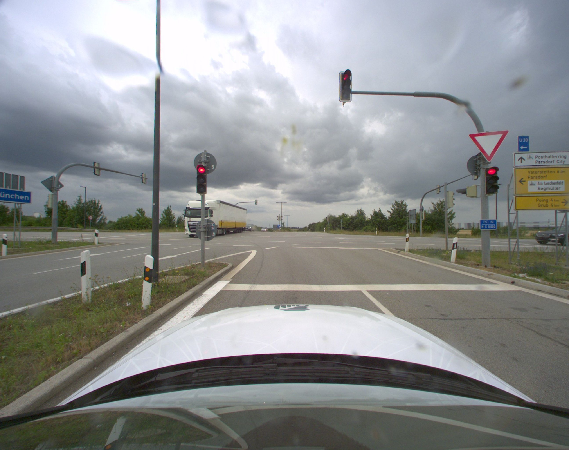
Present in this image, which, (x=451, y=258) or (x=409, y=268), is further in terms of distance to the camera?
(x=451, y=258)

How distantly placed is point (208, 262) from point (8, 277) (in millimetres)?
5609

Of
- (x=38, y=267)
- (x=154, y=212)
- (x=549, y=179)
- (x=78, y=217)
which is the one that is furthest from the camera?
(x=78, y=217)

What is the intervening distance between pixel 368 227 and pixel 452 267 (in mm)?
37021

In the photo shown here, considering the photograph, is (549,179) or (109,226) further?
(109,226)

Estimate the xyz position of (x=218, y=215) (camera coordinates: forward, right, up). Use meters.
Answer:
(23.97, -7.88, 0.92)

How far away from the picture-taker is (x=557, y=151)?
841 centimetres

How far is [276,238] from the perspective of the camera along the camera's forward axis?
22324 millimetres

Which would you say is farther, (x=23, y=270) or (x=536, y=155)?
(x=536, y=155)

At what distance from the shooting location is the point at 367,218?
4595 cm

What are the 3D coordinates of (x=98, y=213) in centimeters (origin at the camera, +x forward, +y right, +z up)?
(3906, -3488, 176)

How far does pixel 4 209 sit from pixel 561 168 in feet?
239

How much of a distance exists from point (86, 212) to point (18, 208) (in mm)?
16188

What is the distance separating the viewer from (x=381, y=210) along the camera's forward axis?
4456 centimetres

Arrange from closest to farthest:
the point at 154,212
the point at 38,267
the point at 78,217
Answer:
the point at 154,212 → the point at 38,267 → the point at 78,217

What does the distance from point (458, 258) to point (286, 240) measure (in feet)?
40.2

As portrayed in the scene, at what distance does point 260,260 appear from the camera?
8.82 metres

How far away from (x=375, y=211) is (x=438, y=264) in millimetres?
39429

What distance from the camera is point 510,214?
7.19m

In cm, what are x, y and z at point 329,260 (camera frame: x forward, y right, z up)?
(902, 173, -155)

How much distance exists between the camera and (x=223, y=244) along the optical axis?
50.5 ft

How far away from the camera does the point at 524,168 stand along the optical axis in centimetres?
851

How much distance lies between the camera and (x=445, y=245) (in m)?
15.6
